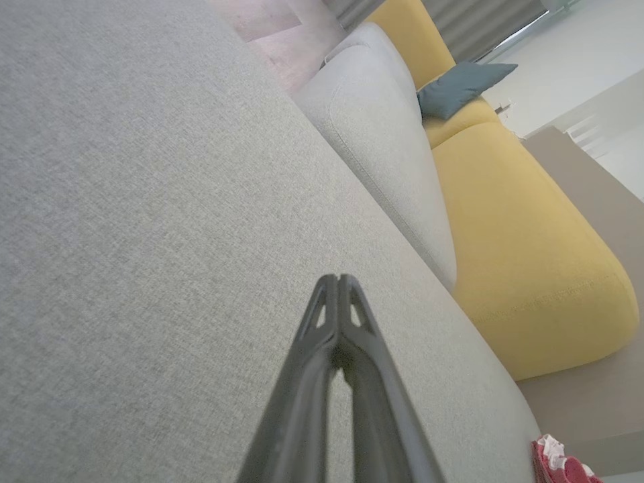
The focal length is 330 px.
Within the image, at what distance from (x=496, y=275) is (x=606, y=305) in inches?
9.28

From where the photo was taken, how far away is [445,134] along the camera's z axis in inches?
64.94

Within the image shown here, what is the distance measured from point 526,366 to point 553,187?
55.0 cm

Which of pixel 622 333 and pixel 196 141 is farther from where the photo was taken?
pixel 622 333

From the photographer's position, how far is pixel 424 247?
0.724 meters

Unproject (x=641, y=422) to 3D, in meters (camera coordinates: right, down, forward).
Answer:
(0.712, 0.402, 0.647)

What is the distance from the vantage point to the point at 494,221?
3.138ft

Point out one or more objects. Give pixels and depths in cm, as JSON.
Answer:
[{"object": "garment", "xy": [560, 465], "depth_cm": 43.3}]

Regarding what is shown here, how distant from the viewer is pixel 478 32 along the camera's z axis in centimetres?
312.7

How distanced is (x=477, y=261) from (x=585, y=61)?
6.282ft

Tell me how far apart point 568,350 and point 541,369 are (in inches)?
3.75

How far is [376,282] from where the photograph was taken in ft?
1.093

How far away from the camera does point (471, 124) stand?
159.5 centimetres

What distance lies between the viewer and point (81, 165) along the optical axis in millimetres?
164

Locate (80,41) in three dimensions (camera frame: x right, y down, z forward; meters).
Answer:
(-0.147, -0.122, 0.203)

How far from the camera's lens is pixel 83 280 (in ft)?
0.469

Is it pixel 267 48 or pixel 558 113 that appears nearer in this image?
pixel 267 48

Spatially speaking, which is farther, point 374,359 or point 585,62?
point 585,62
